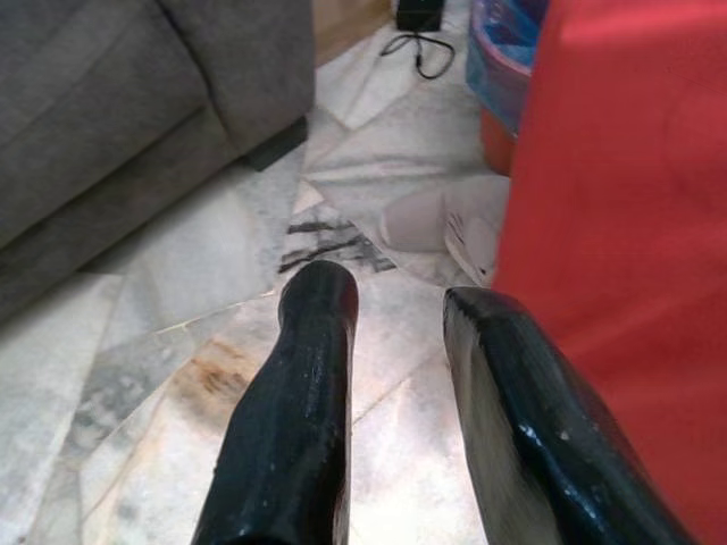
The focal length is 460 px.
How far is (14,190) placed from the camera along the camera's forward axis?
1.844ft

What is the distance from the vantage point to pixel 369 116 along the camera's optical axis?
907 millimetres

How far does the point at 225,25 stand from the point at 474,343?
0.665 m

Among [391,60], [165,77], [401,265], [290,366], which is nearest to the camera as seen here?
[290,366]

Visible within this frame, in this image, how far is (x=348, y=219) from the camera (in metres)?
0.813

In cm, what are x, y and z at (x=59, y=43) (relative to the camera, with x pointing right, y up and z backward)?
(-33.9, 25.2, -50.7)

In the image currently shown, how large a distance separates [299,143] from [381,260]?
0.294 metres

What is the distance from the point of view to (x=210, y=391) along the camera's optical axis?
0.713m

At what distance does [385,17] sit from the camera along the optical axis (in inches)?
39.06

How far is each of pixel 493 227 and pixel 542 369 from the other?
1.771ft

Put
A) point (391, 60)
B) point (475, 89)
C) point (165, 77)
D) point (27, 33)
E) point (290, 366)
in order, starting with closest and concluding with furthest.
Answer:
point (290, 366)
point (27, 33)
point (165, 77)
point (475, 89)
point (391, 60)

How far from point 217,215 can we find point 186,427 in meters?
0.371

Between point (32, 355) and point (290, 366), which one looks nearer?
point (290, 366)

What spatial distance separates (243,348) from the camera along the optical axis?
73.5 centimetres

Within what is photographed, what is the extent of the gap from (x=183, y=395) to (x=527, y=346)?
0.740 meters

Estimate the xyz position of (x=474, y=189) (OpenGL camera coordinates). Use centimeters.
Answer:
(15.2, 11.7, -65.4)

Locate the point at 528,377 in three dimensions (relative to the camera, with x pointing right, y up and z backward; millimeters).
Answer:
(22, -15, -63)

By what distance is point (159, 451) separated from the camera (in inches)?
26.97

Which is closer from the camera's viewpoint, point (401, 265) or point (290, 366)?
point (290, 366)

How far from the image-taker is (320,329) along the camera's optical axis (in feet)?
0.236

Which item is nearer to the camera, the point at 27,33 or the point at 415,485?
the point at 27,33

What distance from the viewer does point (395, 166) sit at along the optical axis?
2.789 feet

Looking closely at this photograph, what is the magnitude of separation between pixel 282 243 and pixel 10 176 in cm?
38.5
